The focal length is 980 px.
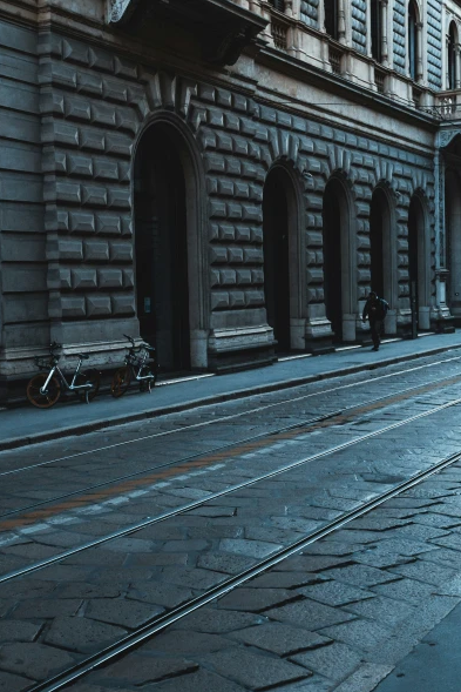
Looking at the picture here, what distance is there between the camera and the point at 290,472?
8.48 metres

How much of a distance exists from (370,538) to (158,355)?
11.9 m

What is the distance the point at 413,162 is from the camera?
29050 mm

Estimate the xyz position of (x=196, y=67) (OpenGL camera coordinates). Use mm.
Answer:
(-613, 5011, -17714)

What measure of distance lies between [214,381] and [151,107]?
15.7 ft

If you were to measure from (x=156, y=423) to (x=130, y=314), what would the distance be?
11.9ft

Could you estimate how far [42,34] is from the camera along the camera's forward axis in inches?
561

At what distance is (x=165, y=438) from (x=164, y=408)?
261 centimetres

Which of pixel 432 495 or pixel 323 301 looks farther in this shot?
pixel 323 301

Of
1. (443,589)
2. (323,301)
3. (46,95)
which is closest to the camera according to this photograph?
(443,589)

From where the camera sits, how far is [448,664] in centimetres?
400

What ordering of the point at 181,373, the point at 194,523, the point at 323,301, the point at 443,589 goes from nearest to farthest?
1. the point at 443,589
2. the point at 194,523
3. the point at 181,373
4. the point at 323,301

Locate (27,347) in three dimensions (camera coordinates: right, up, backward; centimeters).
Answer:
(-290, -2, -1403)

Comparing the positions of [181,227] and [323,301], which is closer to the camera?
[181,227]

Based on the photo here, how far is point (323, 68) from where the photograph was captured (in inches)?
897

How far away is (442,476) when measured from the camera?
26.7ft

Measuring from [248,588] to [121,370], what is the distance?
1013cm

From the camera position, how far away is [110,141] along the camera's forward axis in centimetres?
1544

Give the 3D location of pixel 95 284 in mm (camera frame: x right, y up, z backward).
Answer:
(-2061, 932, -15023)

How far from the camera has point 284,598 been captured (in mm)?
5008

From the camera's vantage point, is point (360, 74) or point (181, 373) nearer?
point (181, 373)

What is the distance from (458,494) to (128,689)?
160 inches

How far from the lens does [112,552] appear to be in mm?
5933
